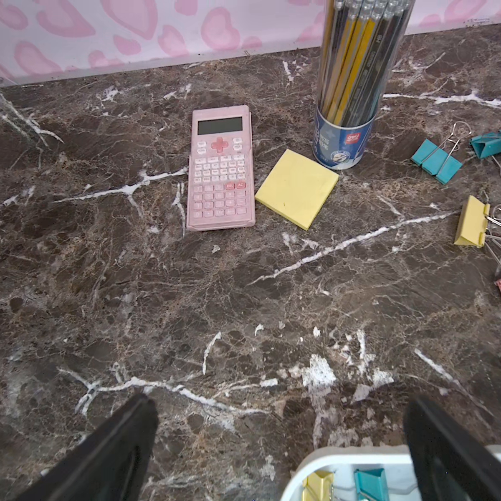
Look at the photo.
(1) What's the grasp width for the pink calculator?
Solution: 3.2 inches
